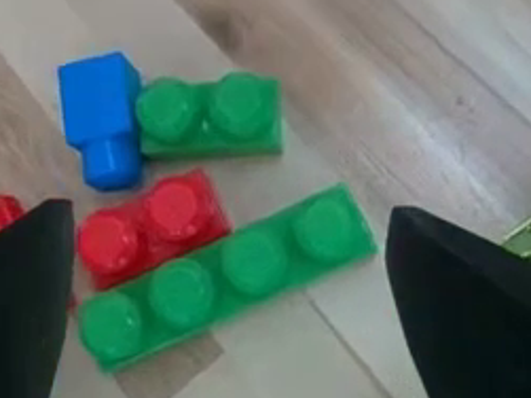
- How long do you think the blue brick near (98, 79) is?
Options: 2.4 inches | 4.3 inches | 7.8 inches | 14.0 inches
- 2.4 inches
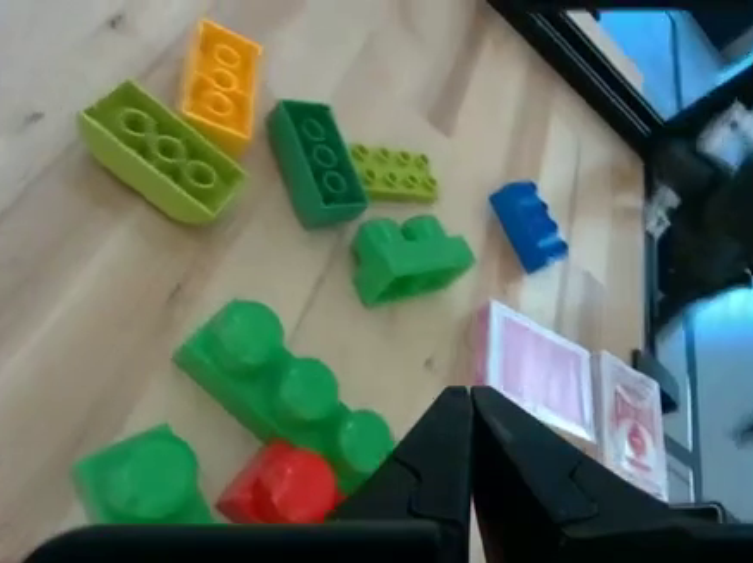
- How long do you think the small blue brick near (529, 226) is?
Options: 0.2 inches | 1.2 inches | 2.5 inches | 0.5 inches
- 2.5 inches
